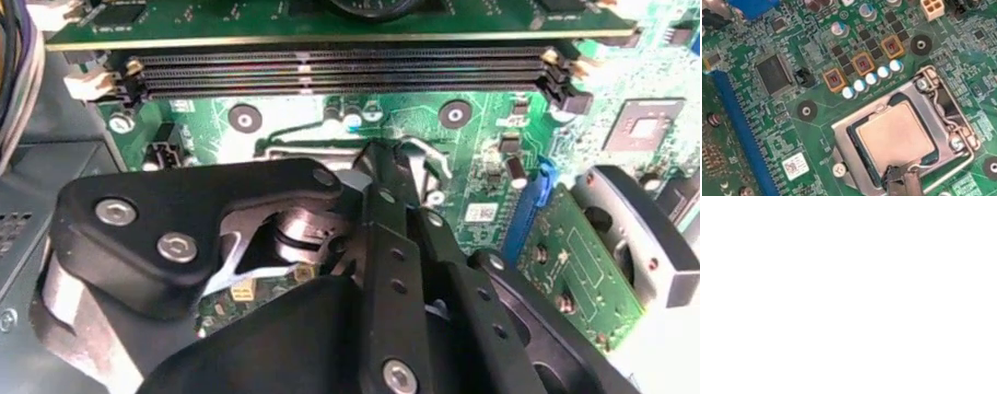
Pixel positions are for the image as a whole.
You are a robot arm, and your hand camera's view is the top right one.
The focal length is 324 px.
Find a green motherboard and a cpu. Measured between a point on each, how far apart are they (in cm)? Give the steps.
Green motherboard: pixel (973, 64), depth ≈ 17.9 cm
Cpu: pixel (894, 136), depth ≈ 17.2 cm
Gap in the image plane ≈ 5.9 cm
Depth gap = 17.9 - 17.2 = 0.7 cm
Straight-line distance = √(gap in the image plane² + depth gap²) = √(5.9² + 0.7²) = 5.9 cm
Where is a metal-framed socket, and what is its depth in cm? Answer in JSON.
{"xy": [949, 105], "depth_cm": 17.5}
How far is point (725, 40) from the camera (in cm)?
20.3
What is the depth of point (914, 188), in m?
0.128
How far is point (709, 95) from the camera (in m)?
0.175
